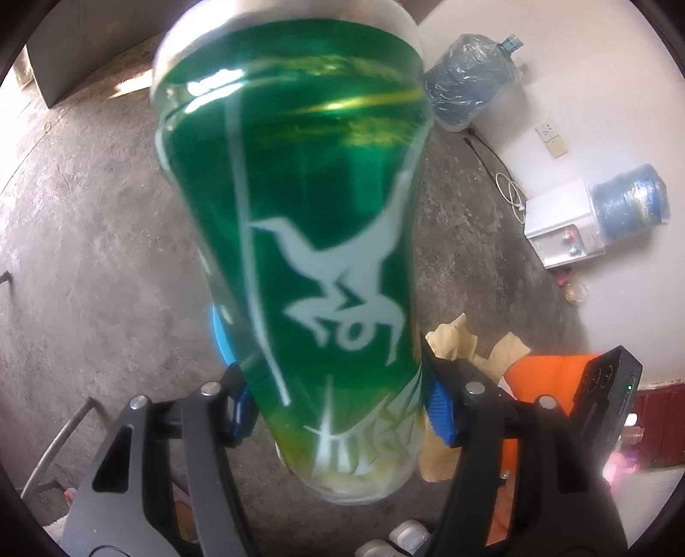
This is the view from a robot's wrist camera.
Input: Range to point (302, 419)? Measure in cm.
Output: I'd estimate 7.4 centimeters.
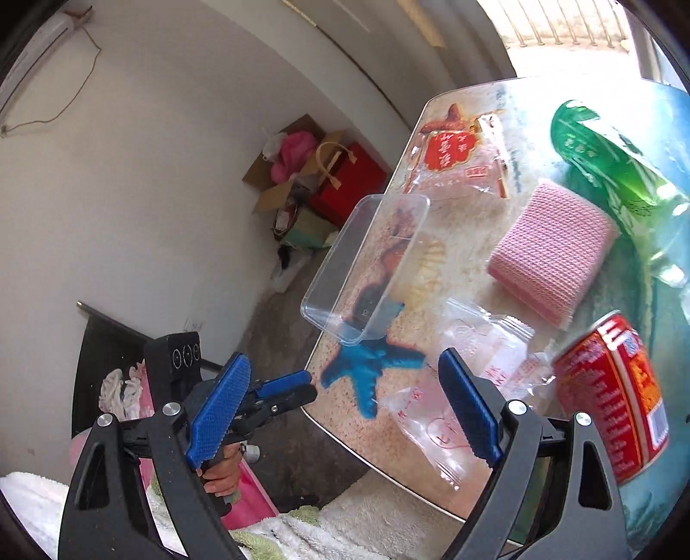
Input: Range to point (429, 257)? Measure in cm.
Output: I'd estimate 28.0 centimeters.
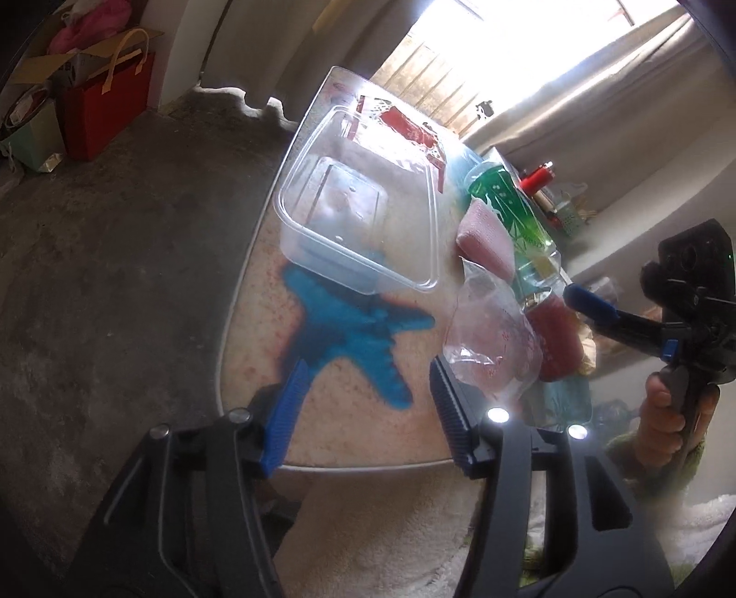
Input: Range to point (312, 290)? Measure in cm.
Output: I'd estimate 18.2 centimeters.
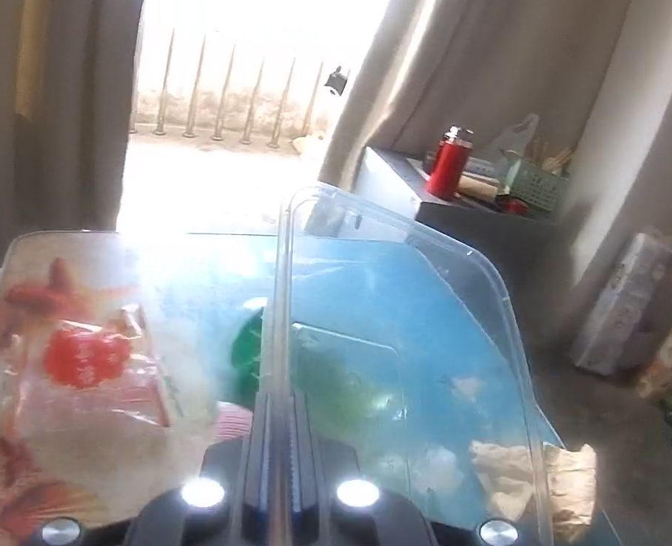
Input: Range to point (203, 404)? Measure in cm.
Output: I'd estimate 37.8 centimeters.
